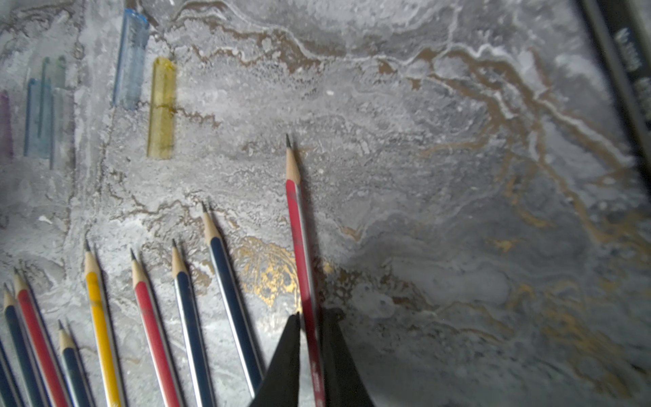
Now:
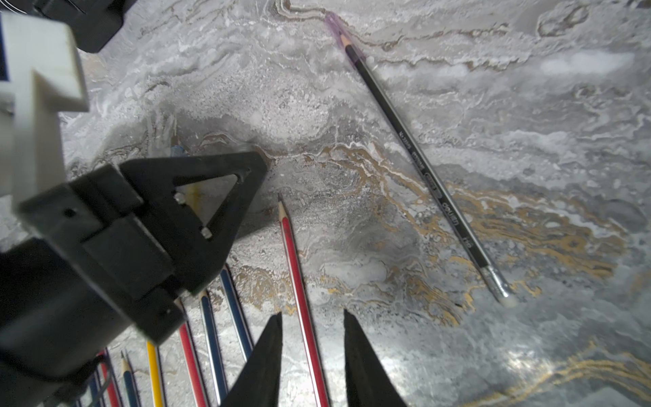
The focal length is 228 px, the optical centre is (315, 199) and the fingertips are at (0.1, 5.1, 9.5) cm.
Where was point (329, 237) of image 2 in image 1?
[408, 216]
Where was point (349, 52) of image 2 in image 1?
out of view
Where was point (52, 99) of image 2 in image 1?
out of view
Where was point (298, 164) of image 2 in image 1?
[364, 77]
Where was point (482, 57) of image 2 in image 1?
out of view
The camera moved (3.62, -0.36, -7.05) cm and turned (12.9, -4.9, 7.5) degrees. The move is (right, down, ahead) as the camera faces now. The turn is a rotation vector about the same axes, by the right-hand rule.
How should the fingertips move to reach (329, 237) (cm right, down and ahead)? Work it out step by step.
Same point in image 1: (408, 216)
Lens distortion: small
With the camera's turn undone = (408, 216) rotated by (-12.9, 4.9, -7.5) degrees = (441, 256)
Parallax in x = 441 − 329 = 112 px
Pixels from centre = 441 − 315 = 126 px
Depth = (focal length × move right − pixels from centre × move ahead) ÷ parallax = (228 × 3.62 − 126 × (-7.05)) ÷ 112 = (825.36 − (-888.3)) ÷ 112 = 1713.66 ÷ 112 = 15.3 cm
Right of the camera ≈ 1.0 cm
Down from the camera ≈ 2.4 cm
Offset = (right, down, depth) − fingertips = (1.0, 2.4, 15.3) − (0.1, 5.1, 9.5) = (0.9, -2.7, 5.8) cm
Between the fingers? no
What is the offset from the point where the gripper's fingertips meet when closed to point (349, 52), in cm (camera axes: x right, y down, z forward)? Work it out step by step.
Same point in image 1: out of view, so can't triangulate
Depth by eye ≈ 15.8 cm
Right of the camera ≈ 2.4 cm
Down from the camera ≈ -9.5 cm
Offset = (right, down, depth) − fingertips = (2.4, -9.5, 15.8) − (0.1, 5.1, 9.5) = (2.3, -14.6, 6.3) cm
Between the fingers? no
